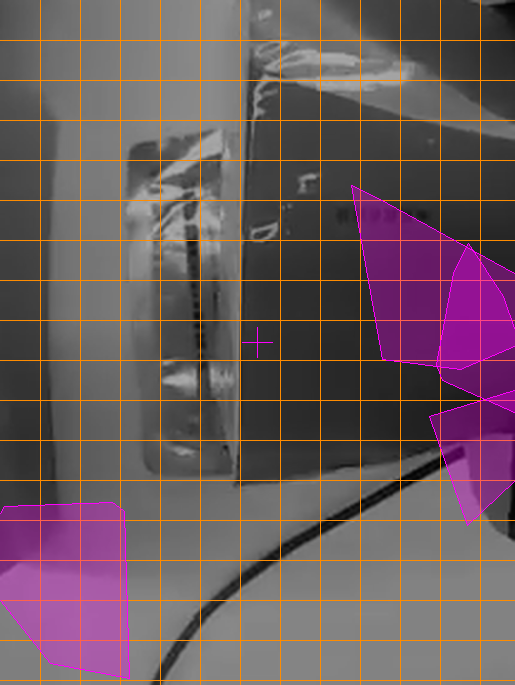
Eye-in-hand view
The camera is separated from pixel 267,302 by 6.6cm.
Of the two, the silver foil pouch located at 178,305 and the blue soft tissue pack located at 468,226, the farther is the silver foil pouch.
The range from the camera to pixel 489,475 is 9.2cm.
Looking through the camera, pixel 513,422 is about 8.1cm away.
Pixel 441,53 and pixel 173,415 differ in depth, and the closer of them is pixel 441,53.
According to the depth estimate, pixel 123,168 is 16.2cm from the camera.
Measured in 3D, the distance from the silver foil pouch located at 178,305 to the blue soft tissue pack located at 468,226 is 10.8cm.
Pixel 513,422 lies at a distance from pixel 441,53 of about 6.3cm.
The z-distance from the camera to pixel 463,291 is 7.0cm.
